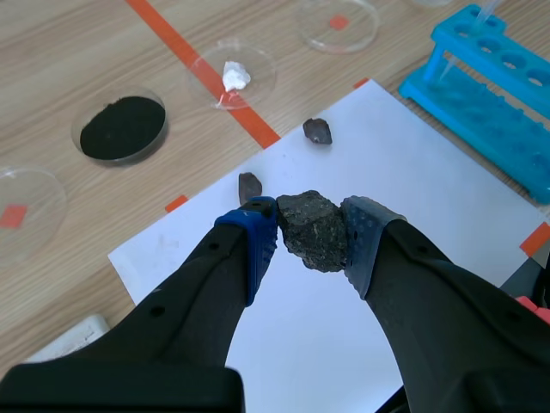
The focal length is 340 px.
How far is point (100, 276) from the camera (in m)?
0.26
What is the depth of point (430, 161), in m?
0.29
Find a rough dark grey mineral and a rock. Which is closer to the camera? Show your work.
Rough dark grey mineral: pixel (310, 221), depth ≈ 13.0 cm
Rock: pixel (315, 128), depth ≈ 29.1 cm
Depths: 13.0 < 29.1
Closer: rough dark grey mineral
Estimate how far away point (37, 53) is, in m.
0.36
